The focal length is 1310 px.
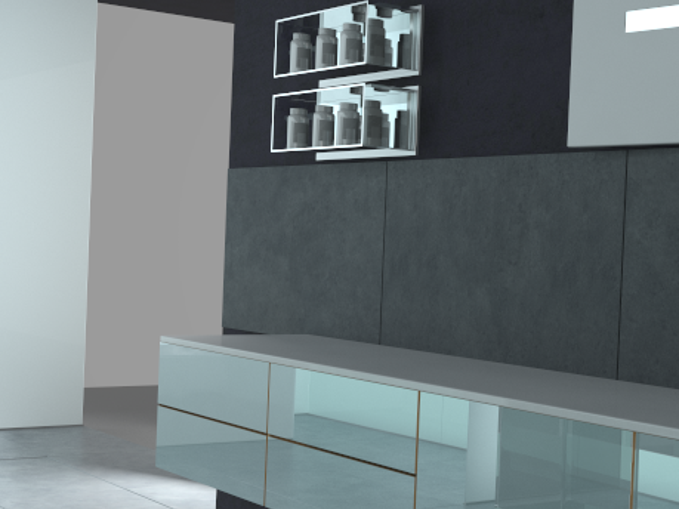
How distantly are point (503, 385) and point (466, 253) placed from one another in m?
1.08

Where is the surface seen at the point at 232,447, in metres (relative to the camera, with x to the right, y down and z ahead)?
(-0.40, 0.74, 5.06)

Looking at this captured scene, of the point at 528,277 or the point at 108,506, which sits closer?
the point at 528,277

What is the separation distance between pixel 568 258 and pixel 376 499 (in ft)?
3.56

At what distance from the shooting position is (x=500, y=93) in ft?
16.2

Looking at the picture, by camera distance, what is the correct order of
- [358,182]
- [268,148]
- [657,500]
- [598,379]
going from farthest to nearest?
[268,148], [358,182], [598,379], [657,500]

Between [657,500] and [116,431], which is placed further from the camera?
[116,431]

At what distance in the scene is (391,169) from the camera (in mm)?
5492

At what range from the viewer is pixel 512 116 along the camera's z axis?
16.0 feet

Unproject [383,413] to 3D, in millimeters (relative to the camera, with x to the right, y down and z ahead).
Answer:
(144, 511, 4213)

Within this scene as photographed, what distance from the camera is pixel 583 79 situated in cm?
437

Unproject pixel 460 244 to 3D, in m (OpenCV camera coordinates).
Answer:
(0.47, -0.04, 5.08)

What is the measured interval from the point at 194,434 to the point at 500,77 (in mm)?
1871

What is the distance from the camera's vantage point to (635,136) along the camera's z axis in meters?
4.19

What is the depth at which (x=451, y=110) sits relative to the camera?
518 centimetres

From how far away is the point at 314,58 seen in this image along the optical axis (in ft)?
19.5

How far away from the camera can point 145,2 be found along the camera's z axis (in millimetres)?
13139

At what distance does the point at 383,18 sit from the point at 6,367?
580 centimetres

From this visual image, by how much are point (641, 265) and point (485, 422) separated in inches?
34.3

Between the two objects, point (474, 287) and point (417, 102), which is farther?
point (417, 102)

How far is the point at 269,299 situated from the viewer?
6316 mm

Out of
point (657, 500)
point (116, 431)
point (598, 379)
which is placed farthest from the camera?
point (116, 431)

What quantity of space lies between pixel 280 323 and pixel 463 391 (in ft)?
8.03
